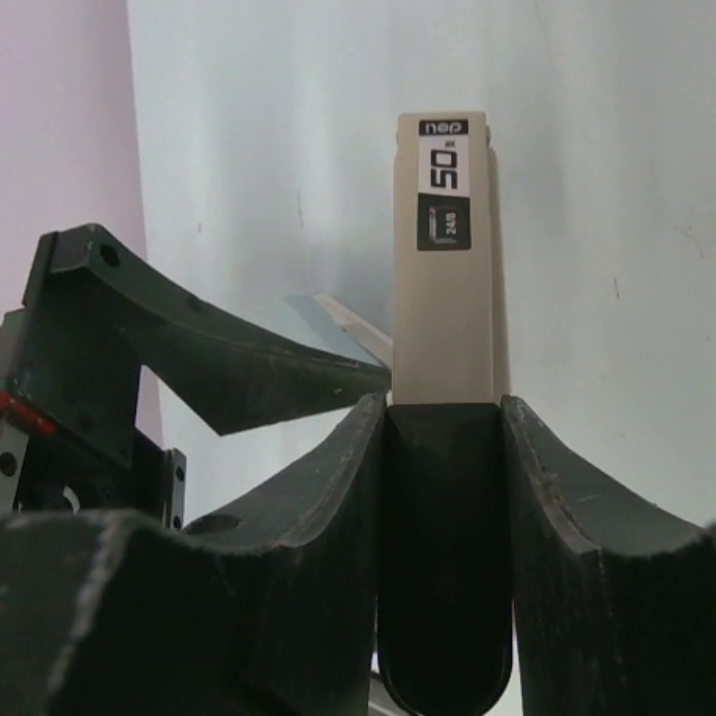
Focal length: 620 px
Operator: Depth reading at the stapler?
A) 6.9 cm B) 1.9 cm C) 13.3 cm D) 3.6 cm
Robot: C
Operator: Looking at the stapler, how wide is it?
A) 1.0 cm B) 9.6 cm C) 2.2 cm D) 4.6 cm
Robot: C
